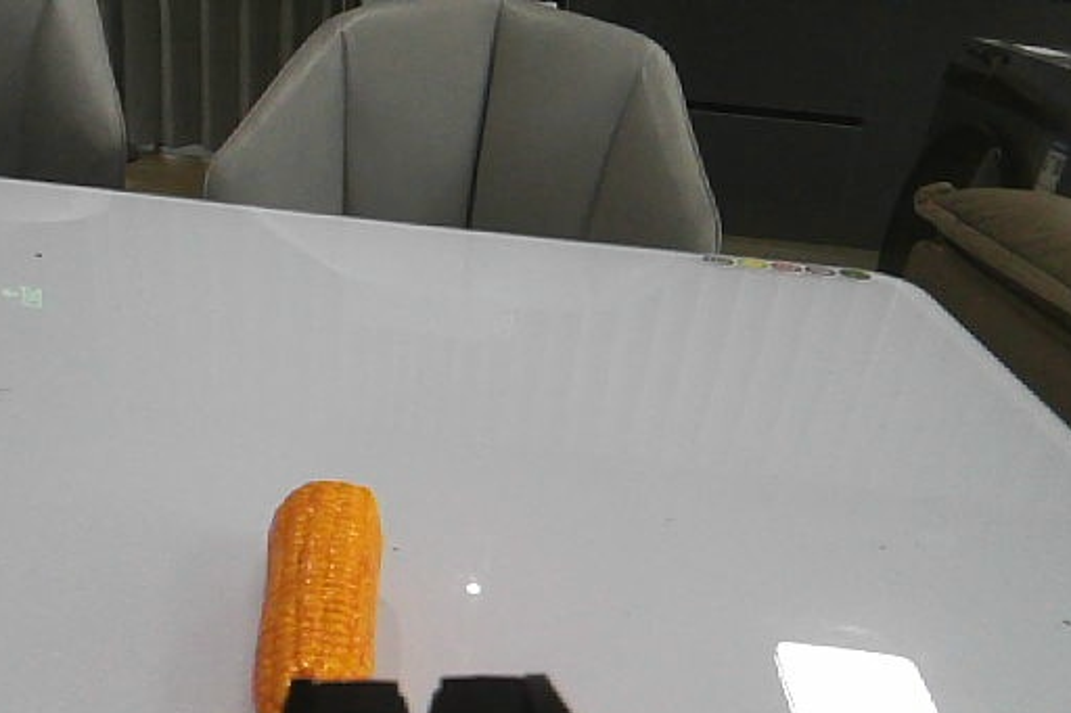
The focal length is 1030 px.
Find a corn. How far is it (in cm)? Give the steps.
Location: (318, 601)
Edge pixels: (263, 608), (377, 618)
Apparent span = sqrt((377 - 263)**2 + (618 - 608)**2) = 114 px
Real span ~ 3.9 cm
Distance from the camera = focal length * real span / apparent span = 1030 * 3.9 / 114 = 35.2 cm
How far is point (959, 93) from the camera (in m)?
1.914
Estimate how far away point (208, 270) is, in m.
0.730
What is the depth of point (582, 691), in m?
0.374
